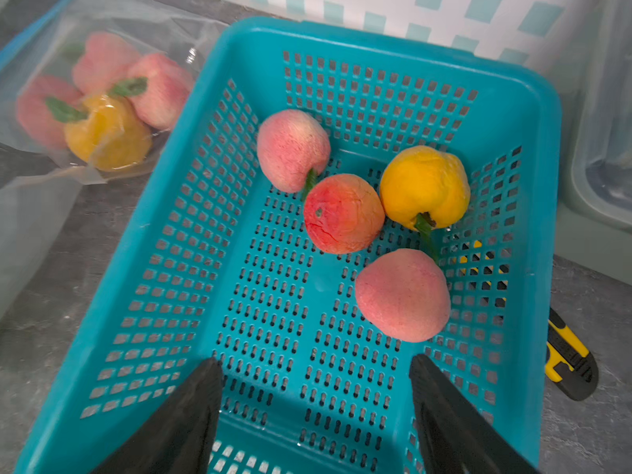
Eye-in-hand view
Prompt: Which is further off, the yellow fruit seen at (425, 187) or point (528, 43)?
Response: point (528, 43)

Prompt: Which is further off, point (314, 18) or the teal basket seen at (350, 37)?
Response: point (314, 18)

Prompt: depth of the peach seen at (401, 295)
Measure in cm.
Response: 19.5 cm

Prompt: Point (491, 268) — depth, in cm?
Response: 19.8 cm

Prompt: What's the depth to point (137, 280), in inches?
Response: 7.1 in

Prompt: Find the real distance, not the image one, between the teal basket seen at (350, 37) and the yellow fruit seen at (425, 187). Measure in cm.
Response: 12.8 cm

